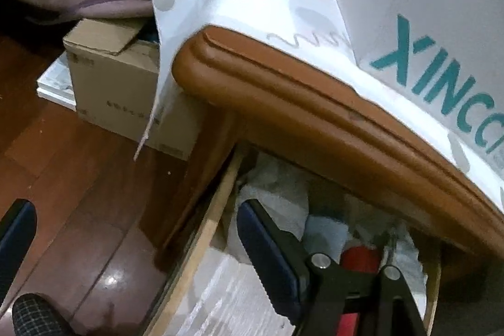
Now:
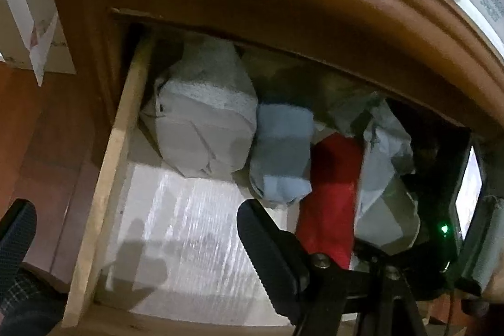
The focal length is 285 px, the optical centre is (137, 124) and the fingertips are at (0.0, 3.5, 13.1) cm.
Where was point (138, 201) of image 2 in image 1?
[201, 276]
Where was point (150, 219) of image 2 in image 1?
[206, 291]
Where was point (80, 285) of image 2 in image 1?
out of view
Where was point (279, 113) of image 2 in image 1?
[322, 224]
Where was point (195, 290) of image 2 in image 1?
out of view
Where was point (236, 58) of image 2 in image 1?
[301, 176]
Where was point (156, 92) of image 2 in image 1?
[237, 192]
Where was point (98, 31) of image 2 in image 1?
[224, 148]
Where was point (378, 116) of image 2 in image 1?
[397, 236]
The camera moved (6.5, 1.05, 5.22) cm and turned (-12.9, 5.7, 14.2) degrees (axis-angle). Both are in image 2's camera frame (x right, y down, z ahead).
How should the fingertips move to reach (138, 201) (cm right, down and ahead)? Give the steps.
Match in image 1: (201, 276)
Lens distortion: too large to triangulate
Estimated depth ~ 23.8 cm
Right of the camera ~ 0.1 cm
Down from the camera ~ 6.6 cm
From the fingertips = (right, down, depth) - fingertips = (0.1, 6.6, 23.8) - (0.0, 3.5, 13.1) = (0.1, 3.1, 10.7) cm
Between the fingers? no
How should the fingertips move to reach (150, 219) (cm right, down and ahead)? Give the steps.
Match in image 1: (206, 291)
Lens distortion: too large to triangulate
Estimated depth ~ 23.3 cm
Right of the camera ~ 1.1 cm
Down from the camera ~ 8.0 cm
From the fingertips = (right, down, depth) - fingertips = (1.1, 8.0, 23.3) - (0.0, 3.5, 13.1) = (1.1, 4.5, 10.2) cm
Between the fingers? no
